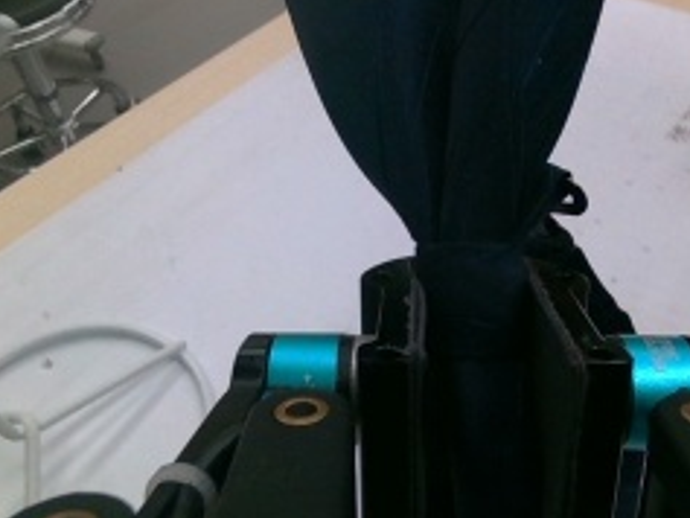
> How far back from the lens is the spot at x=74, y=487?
28.8 cm
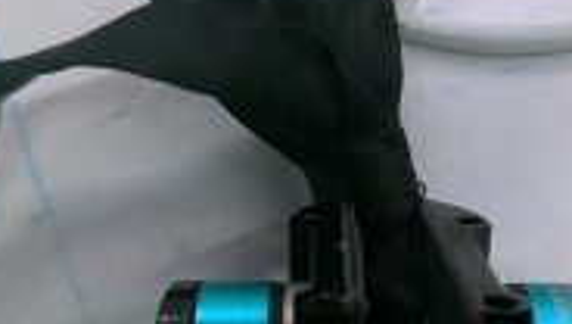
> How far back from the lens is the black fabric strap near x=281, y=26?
9.0 cm
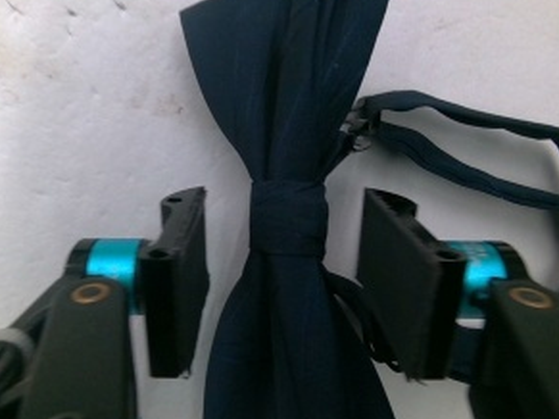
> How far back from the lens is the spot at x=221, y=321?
9.0 cm
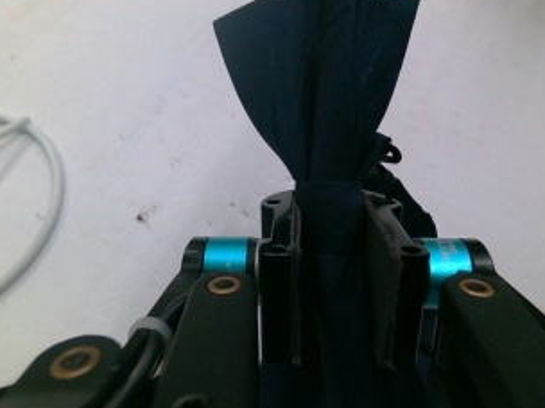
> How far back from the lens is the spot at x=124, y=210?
22.6 cm
